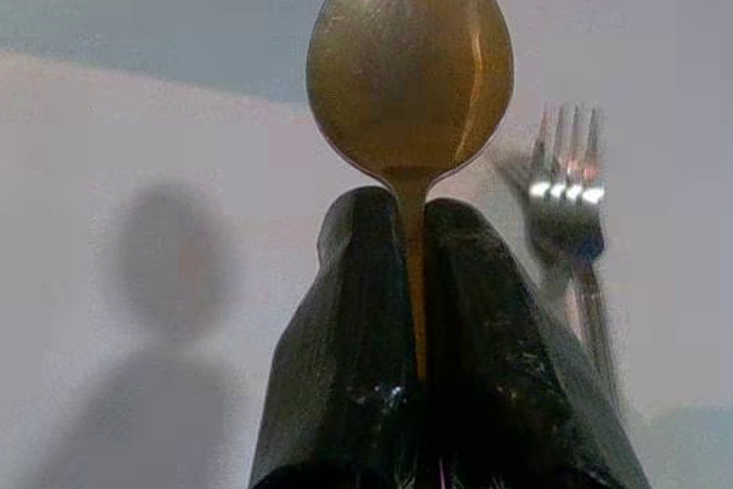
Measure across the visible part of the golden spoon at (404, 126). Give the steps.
Physical size ≈ 3.9 cm
Opposite edges: (306, 90), (476, 153)
Size in the image = √((476 - 306)² + (153 - 90)²) = 181 px
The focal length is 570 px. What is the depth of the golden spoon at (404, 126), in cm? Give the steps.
Distance from the camera = focal length · physical size / size in the image = 570 · 3.9 / 181 = 12.3 cm
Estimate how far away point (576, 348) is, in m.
0.07
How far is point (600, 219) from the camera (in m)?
0.19
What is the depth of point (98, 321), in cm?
16.6
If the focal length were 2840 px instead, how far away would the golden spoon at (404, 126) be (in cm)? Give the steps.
Distance from the camera = focal length · physical size / size in the image = 2840 · 3.9 / 181 = 61.2 cm
